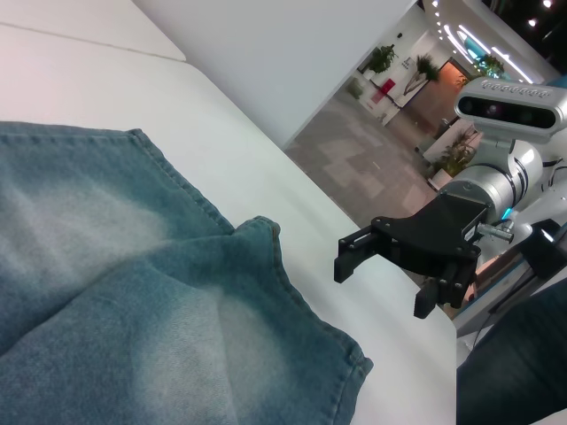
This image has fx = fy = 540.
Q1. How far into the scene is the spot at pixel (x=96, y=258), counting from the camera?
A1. 34.3 cm

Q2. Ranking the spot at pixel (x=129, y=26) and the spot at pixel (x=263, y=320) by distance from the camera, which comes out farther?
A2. the spot at pixel (x=129, y=26)

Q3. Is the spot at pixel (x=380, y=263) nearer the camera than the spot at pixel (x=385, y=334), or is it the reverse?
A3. the spot at pixel (x=385, y=334)

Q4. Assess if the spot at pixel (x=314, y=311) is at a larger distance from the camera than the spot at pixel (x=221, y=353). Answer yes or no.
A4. yes

